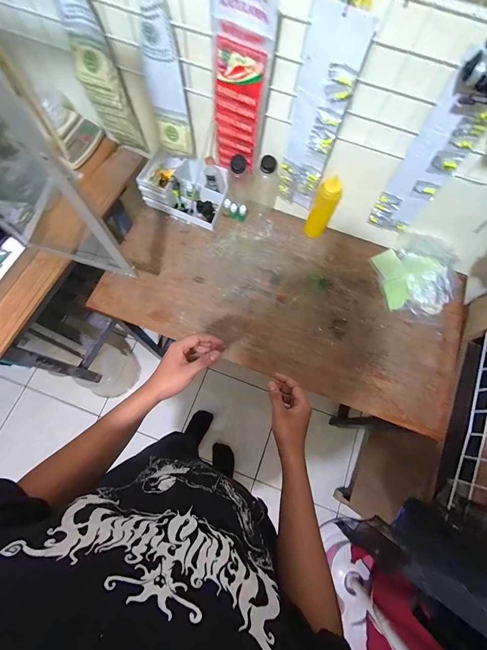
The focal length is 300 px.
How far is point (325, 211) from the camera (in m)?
0.780
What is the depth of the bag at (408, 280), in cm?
80.9
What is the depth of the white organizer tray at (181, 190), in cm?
86.1
